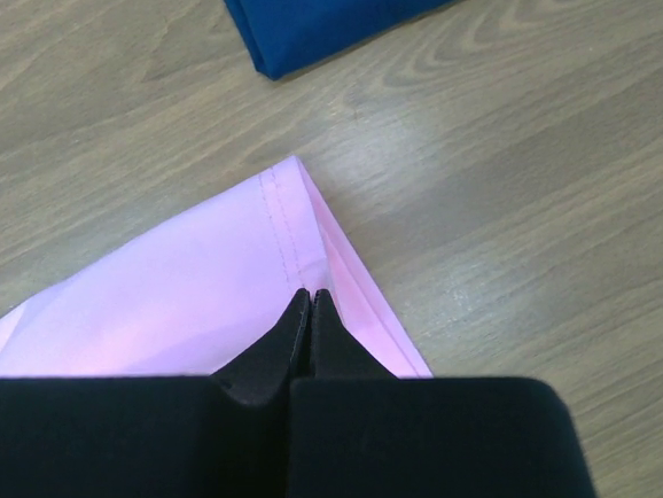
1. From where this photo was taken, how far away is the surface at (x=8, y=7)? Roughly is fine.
21 centimeters.
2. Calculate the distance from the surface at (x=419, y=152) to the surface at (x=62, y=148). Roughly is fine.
18 centimeters.
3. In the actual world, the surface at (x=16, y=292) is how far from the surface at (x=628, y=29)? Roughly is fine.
34 centimeters.
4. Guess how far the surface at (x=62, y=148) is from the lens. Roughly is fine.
22 centimeters.
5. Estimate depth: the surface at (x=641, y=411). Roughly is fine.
25 centimeters.
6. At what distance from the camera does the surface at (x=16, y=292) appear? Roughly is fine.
23 centimeters.
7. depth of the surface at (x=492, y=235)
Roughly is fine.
23 centimeters.
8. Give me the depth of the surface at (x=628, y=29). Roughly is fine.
23 centimeters.
